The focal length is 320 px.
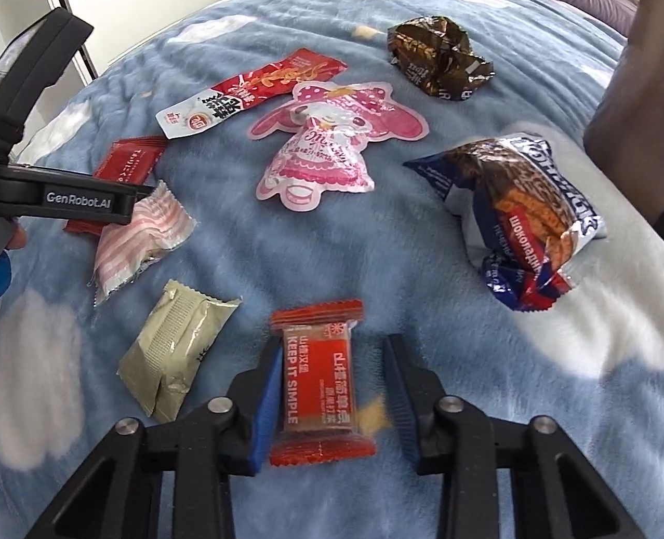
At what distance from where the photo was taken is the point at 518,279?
10.1cm

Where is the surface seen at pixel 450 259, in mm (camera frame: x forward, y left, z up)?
(123, -48, 4)

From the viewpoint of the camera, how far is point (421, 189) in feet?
0.464

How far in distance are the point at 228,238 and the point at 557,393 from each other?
0.502 feet

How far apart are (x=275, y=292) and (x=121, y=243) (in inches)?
3.30

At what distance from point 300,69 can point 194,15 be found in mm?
503

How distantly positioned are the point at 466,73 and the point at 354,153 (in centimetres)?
9.3

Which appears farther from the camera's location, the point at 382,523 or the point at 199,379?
the point at 199,379

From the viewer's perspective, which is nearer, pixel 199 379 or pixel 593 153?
pixel 199 379

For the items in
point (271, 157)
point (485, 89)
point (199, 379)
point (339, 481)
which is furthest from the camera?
point (485, 89)

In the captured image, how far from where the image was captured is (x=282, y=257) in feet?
0.432

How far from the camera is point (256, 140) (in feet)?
0.559

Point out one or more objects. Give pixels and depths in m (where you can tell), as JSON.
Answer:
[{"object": "pink character pouch", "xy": [329, 143], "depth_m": 0.145}, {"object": "small orange-red candy packet", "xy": [318, 382], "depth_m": 0.100}, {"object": "blanket", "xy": [630, 330]}, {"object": "olive packet", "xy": [173, 351], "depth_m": 0.106}, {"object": "crumpled brown wrapper", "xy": [438, 60], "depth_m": 0.158}, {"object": "dark red packet", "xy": [131, 164], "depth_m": 0.175}]

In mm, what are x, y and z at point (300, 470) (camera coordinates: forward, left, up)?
(92, 11, -67)

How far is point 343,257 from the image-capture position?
12.8 centimetres

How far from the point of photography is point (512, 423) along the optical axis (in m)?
0.071

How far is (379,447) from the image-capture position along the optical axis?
9.3cm

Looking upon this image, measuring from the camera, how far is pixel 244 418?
0.243 feet
